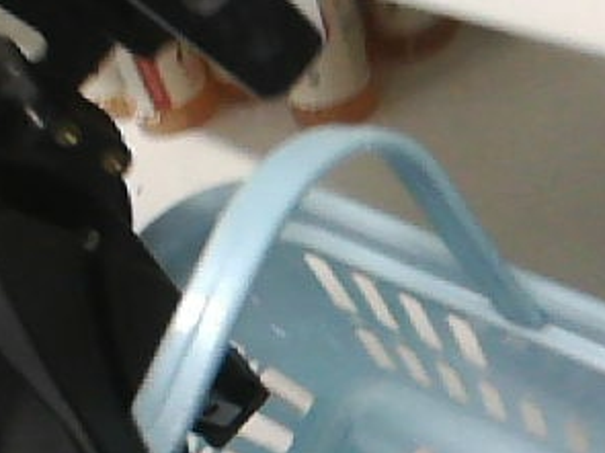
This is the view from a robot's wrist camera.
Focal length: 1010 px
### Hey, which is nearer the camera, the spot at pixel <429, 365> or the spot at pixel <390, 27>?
Should be the spot at pixel <429, 365>.

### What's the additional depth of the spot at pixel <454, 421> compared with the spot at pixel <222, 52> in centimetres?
17.9 centimetres.

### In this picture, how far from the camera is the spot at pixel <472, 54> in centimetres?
Roughly 79.4 centimetres.

